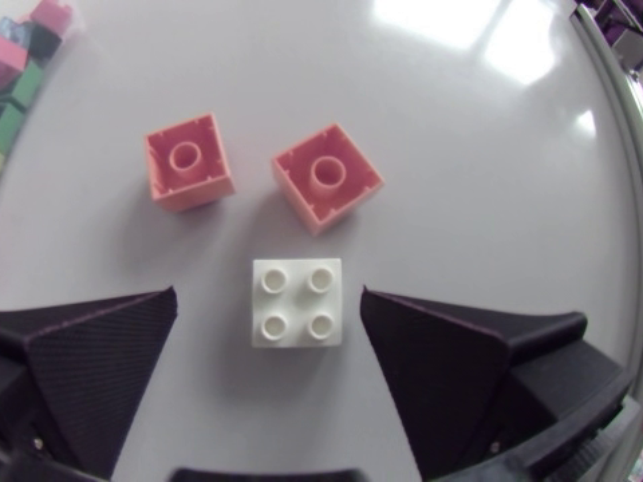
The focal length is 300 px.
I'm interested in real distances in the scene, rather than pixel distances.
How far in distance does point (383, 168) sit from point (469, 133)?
62 mm

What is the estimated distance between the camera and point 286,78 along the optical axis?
0.14 m

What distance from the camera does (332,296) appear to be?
106 mm

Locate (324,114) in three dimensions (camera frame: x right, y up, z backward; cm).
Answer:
(0.3, 6.2, -14.0)

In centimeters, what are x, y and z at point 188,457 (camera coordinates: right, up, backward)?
(-5.4, -10.1, -10.3)

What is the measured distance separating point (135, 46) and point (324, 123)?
0.14 meters

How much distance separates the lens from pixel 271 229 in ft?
0.42

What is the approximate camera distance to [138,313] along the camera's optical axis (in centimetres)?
7.2

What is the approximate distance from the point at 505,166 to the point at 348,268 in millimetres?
111

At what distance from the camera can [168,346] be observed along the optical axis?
4.41 inches

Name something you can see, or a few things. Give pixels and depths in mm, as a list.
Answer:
- worktop (494, 159): 148 mm
- table (494, 201): 143 mm
- white brick (296, 301): 103 mm

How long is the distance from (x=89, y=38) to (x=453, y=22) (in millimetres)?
279

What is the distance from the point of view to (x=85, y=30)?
13.9 cm

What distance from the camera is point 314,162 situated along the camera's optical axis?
11.7 centimetres

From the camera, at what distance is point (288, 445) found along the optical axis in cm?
11.0

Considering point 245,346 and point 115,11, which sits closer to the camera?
point 245,346

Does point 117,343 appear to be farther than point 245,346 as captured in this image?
No

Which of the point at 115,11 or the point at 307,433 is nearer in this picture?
the point at 307,433
